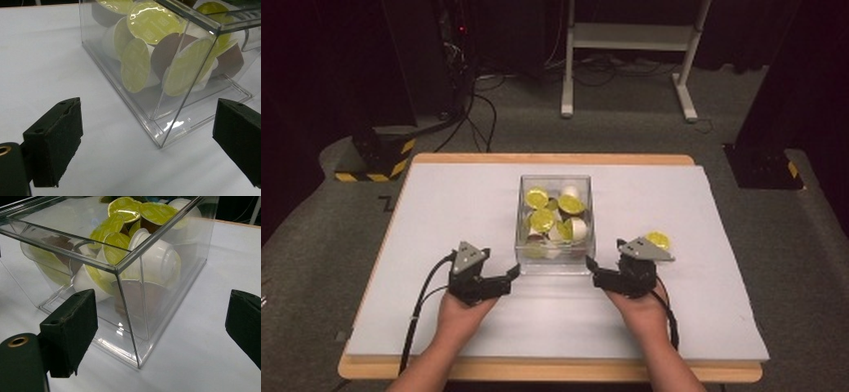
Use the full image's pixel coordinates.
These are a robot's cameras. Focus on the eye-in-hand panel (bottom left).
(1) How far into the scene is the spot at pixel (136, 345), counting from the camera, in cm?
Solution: 14.1 cm.
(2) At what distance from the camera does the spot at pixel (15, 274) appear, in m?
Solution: 0.193 m.
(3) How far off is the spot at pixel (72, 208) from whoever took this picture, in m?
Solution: 0.221 m.
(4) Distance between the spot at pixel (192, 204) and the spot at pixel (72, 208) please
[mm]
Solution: 150 mm.
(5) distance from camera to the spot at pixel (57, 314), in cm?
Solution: 7.0 cm.
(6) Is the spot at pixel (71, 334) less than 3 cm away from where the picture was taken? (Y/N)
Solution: N.
